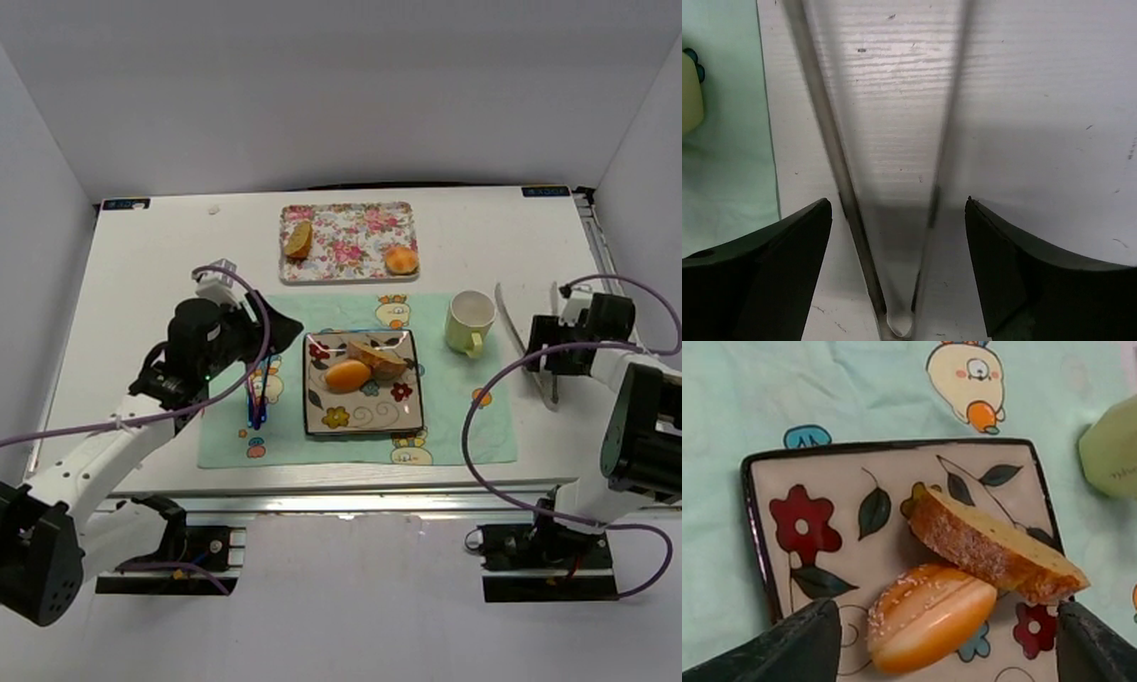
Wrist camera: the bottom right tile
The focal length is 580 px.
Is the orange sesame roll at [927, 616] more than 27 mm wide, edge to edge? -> Yep
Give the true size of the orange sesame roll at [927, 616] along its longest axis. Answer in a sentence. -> I'd guess 67 mm.
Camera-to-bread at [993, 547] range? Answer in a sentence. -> The bread at [993, 547] sits about 301 mm away.
